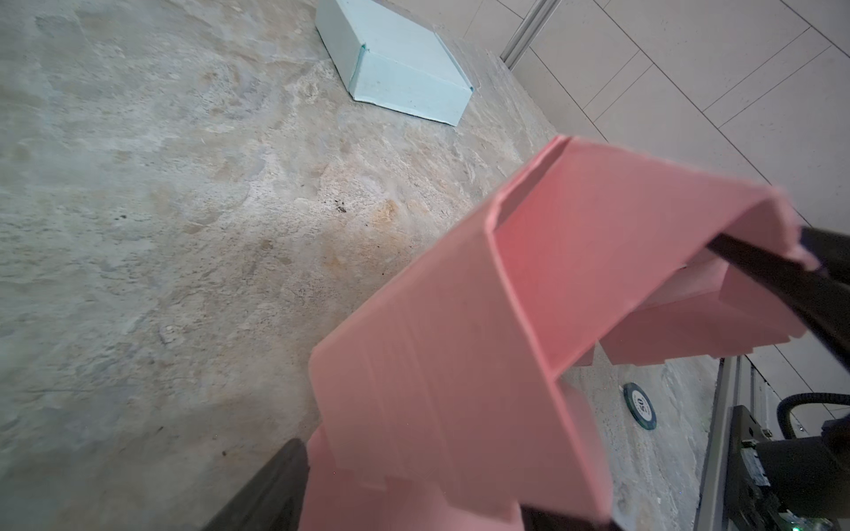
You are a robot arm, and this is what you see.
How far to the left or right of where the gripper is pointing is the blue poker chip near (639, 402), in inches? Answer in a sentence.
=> Lining my fingers up with the blue poker chip near (639, 402) takes a sideways move of 8.8in right.
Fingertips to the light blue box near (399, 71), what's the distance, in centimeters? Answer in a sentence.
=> The gap from the gripper tips to the light blue box near (399, 71) is around 31.2cm.
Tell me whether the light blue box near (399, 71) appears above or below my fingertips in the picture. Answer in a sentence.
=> The light blue box near (399, 71) appears above the fingertips in the picture.
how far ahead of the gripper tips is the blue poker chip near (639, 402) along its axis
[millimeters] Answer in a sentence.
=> The axial distance from the jaws to the blue poker chip near (639, 402) is 143mm.
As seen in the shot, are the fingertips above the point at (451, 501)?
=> Yes.
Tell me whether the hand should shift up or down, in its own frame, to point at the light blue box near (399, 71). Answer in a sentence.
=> For pointing at the light blue box near (399, 71), the required vertical shift in the gripper frame is up.
